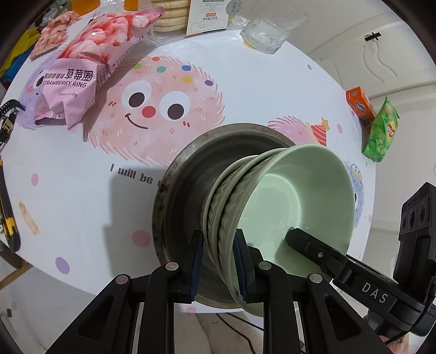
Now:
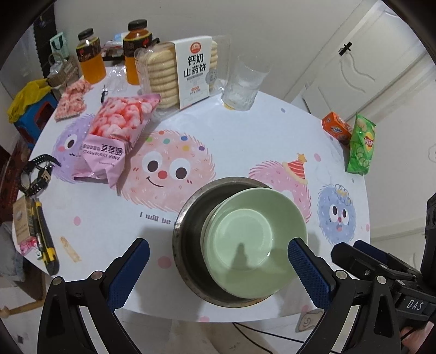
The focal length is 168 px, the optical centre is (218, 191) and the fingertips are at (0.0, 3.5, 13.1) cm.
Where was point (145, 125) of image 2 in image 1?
[134, 44]
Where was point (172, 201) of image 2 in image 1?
[158, 150]
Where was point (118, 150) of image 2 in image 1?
[86, 74]
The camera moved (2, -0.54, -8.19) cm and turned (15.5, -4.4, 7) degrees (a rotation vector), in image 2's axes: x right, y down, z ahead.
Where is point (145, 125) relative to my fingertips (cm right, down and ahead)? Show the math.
Match in image 1: (134, 44)
Lens distortion: too large to triangulate
Depth by eye: about 23.7 cm
Right of the camera: about -11.8 cm
Down from the camera: about -10.6 cm
From the fingertips = (right, down, depth) - fingertips = (-11.8, -10.6, 23.7) - (0.0, 3.5, 13.1) = (-11.8, -14.1, 10.6) cm
Between the fingers? no
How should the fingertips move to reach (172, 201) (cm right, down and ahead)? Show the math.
Match in image 1: (158, 150)
Lens distortion: small
Corrected for the turn = (158, 150) rotated by (-15.5, 4.4, -7) degrees = (172, 203)
Shift in y = 203 - 201 = 2 px, too small to triangulate
Depth by eye: about 26.0 cm
Right of the camera: about -7.4 cm
Down from the camera: about 1.6 cm
From the fingertips = (right, down, depth) - fingertips = (-7.4, 1.6, 26.0) - (0.0, 3.5, 13.1) = (-7.4, -1.9, 12.9) cm
Between the fingers? no
